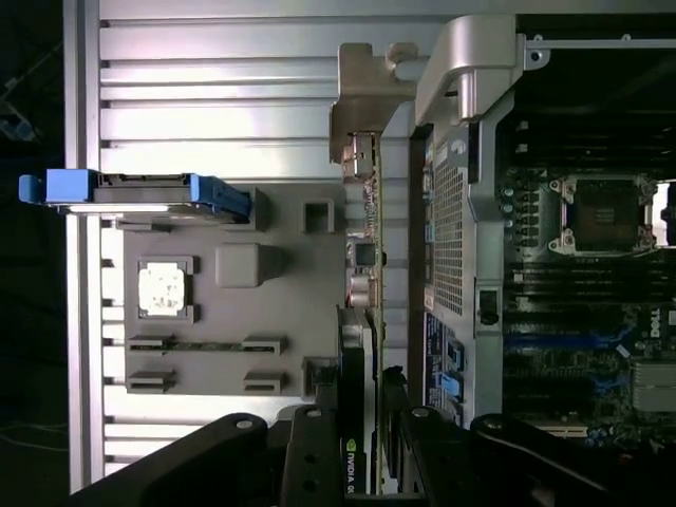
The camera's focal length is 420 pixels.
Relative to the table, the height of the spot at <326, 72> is 0.00 metres.
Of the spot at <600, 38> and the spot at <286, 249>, the spot at <286, 249> is lower.
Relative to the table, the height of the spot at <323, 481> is 0.33 metres.
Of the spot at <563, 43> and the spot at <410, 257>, the spot at <563, 43> is higher.
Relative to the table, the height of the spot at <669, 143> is 0.02 metres.
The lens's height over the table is 0.41 metres.
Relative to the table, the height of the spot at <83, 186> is 0.16 metres.
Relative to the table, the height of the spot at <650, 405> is 0.02 metres.
